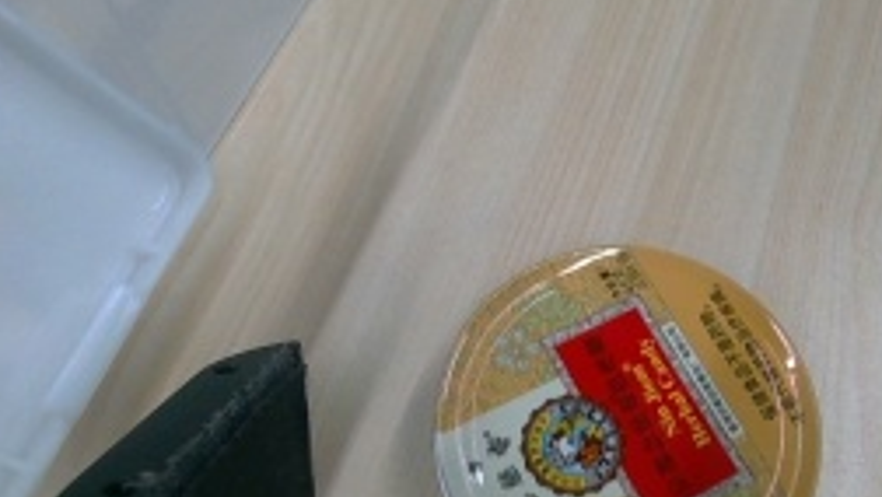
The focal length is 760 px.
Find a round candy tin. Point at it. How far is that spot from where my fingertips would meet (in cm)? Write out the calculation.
Where the fingertips would meet: pixel (607, 386), depth ≈ 11.4 cm
Round candy tin: pixel (628, 442), depth ≈ 13.6 cm
Ahead = object depth − fingertip depth = 13.6 − 11.4 = 2.2 cm
Right of the fingertips ≈ 0.6 cm
Down from the fingertips ≈ 1.1 cm
Total distance = √(ahead² + right² + down²) = √(2.2² + 0.6² + 1.1²) = 2.5 cm
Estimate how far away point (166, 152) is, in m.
0.117
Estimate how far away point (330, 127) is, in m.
0.188
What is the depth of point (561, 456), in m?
0.135
